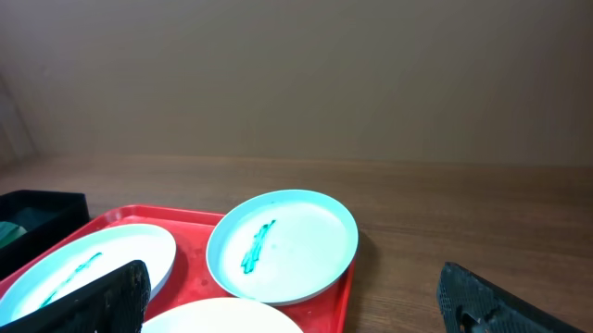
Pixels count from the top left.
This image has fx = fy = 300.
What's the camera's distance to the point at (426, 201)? I'd say 46.9cm.
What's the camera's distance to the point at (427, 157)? I'd say 59.3cm.
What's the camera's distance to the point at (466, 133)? I'd say 55.6cm.
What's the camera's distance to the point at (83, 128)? I'd say 80.2cm.
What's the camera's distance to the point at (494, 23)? I'd say 47.8cm.
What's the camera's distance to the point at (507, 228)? I'd say 39.4cm.
